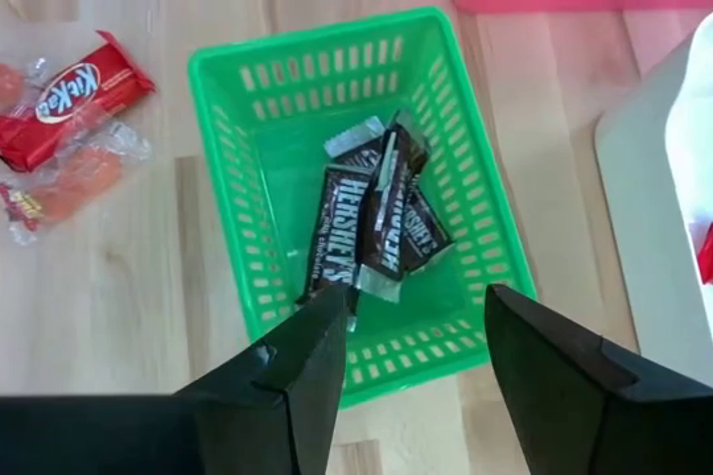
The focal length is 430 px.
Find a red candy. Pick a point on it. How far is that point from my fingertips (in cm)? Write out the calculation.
Where the fingertips would meet: at (428, 309), depth: about 10.9 cm
Red candy: at (99, 86), depth: about 21.1 cm
Forward = object depth - fingertip depth = 21.1 - 10.9 = 10.2 cm
Right of the fingertips: about -15.2 cm
Down from the fingertips: about -9.3 cm
Distance = sqrt(forward^2 + right^2 + down^2) = sqrt(10.2^2 + (-15.2)^2 + (-9.3)^2) = 20.5 cm
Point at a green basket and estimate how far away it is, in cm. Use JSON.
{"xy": [292, 86], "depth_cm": 20.4}
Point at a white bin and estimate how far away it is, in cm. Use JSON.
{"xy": [692, 338], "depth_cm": 19.1}
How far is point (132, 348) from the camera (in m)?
0.21
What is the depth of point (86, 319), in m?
0.21
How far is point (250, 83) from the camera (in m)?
0.19
